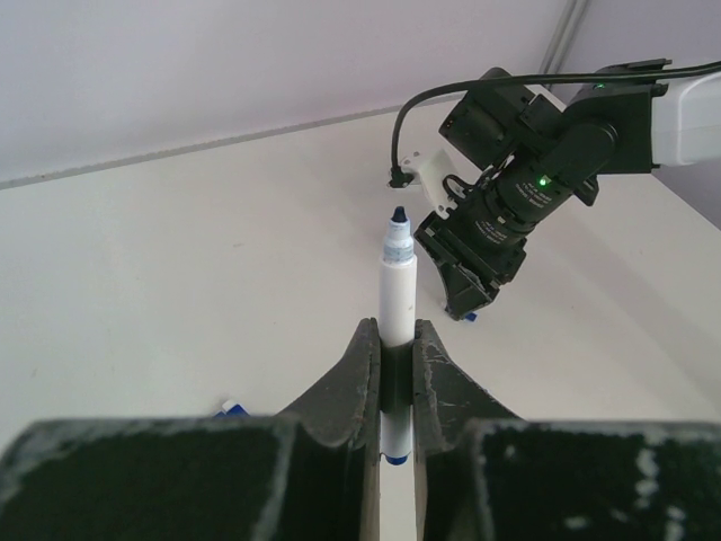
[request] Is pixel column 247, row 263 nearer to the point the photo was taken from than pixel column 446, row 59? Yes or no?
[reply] Yes.
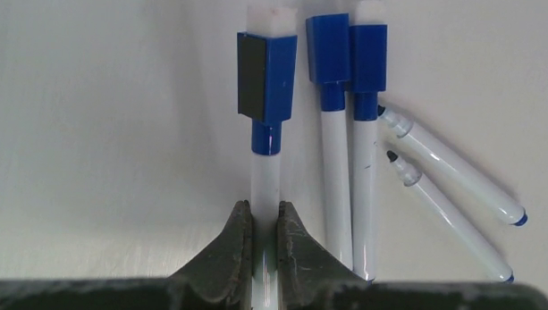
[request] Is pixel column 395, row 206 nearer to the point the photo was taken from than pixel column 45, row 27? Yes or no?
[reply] No.
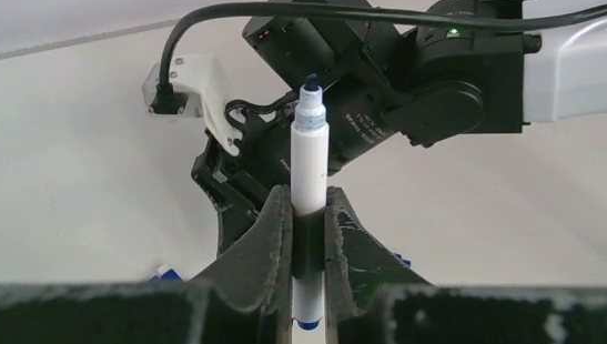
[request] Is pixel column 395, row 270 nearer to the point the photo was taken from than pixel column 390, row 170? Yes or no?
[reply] Yes.
